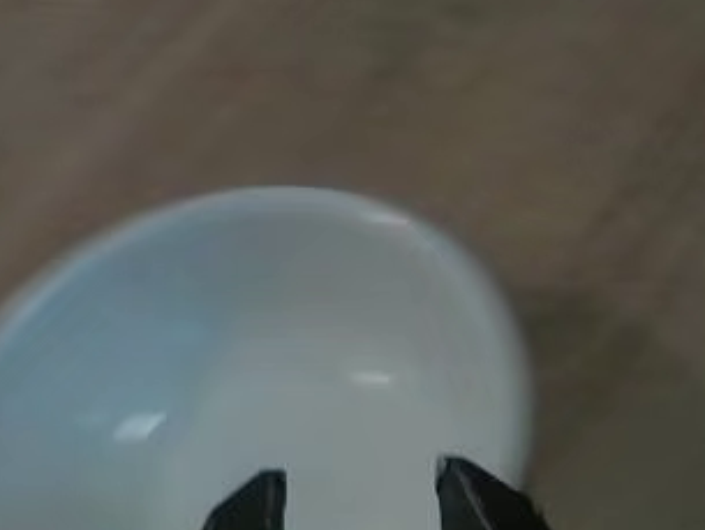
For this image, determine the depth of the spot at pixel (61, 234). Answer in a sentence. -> The picture puts the spot at pixel (61, 234) at a depth of 35.2 cm.
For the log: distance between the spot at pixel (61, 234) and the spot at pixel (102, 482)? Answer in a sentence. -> A straight line from the spot at pixel (61, 234) to the spot at pixel (102, 482) would be 12.4 cm long.
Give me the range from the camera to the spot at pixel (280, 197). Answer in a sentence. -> The distance from the camera to the spot at pixel (280, 197) is 26.9 cm.
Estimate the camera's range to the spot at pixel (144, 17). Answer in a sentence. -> The z-distance from the camera to the spot at pixel (144, 17) is 44.0 cm.
